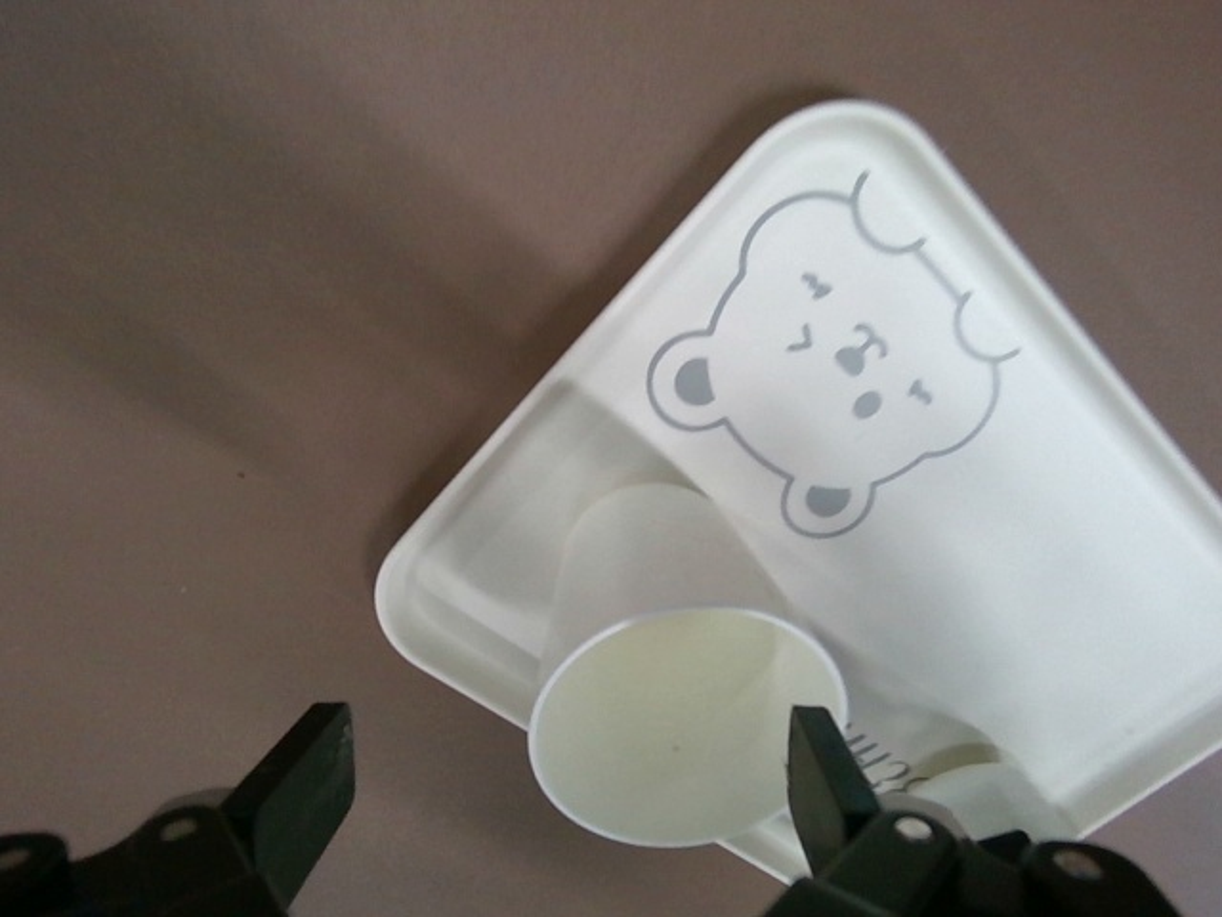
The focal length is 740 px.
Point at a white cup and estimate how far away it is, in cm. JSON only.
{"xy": [697, 759], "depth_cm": 20.4}
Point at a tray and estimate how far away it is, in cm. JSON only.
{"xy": [837, 358], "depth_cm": 22.6}
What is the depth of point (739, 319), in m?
0.218
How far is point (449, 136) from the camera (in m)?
0.195
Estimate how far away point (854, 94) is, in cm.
19.9
